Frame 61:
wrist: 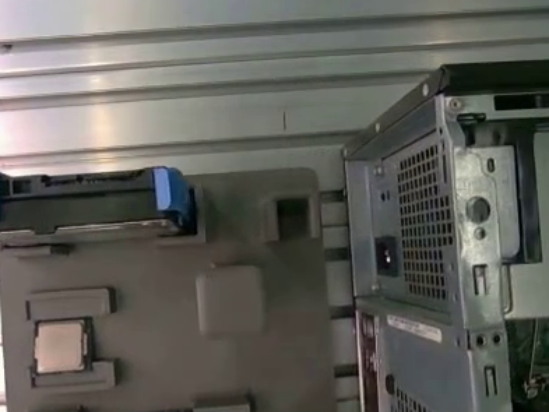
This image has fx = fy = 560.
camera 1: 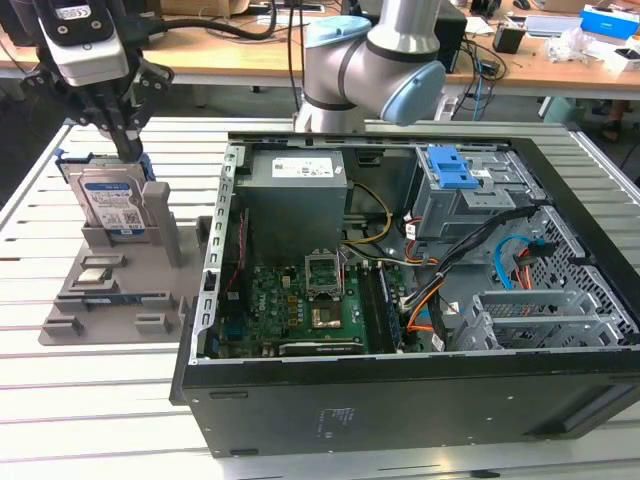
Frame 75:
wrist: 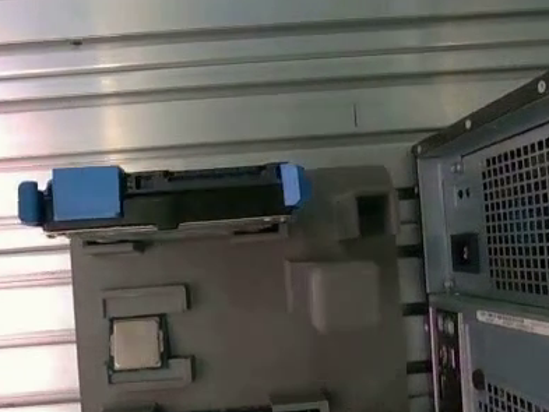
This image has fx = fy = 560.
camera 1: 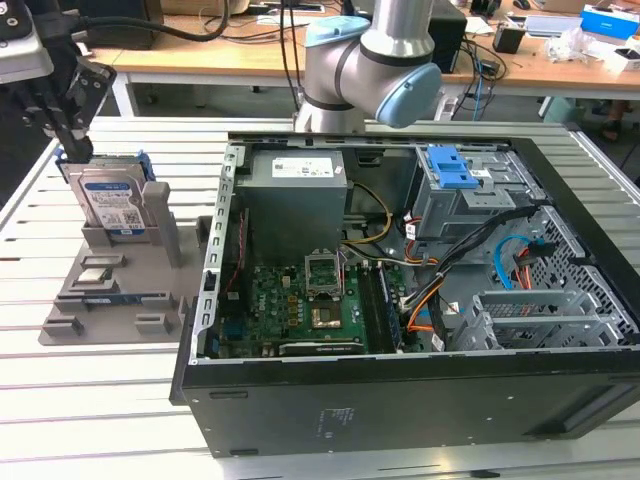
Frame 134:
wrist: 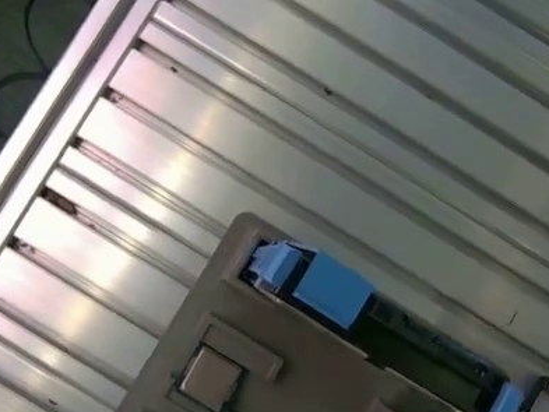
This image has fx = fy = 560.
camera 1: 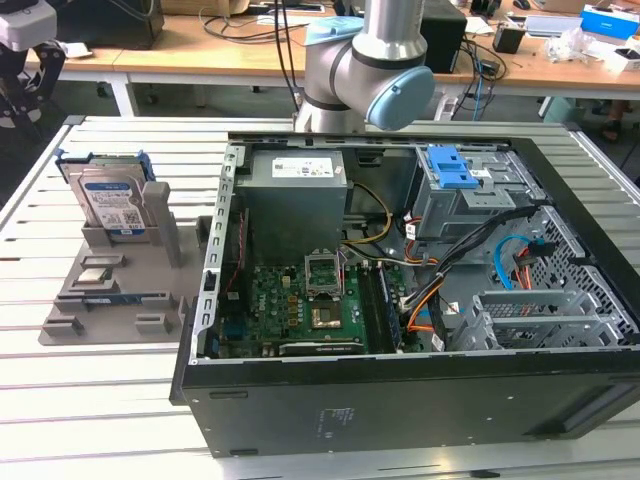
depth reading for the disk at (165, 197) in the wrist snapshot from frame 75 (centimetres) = 22.0
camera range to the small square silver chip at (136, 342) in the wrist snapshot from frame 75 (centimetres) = 34.7
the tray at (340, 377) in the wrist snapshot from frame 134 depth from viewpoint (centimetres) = 36.8
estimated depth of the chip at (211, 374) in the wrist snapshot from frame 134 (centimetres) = 35.0
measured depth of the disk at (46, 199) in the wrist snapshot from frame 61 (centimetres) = 21.6
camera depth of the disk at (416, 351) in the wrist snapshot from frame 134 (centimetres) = 22.6
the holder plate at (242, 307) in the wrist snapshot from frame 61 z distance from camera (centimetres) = 23.1
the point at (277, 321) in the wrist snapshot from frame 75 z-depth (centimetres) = 36.8
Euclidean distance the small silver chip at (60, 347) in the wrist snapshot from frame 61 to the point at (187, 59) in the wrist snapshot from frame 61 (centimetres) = 21.2
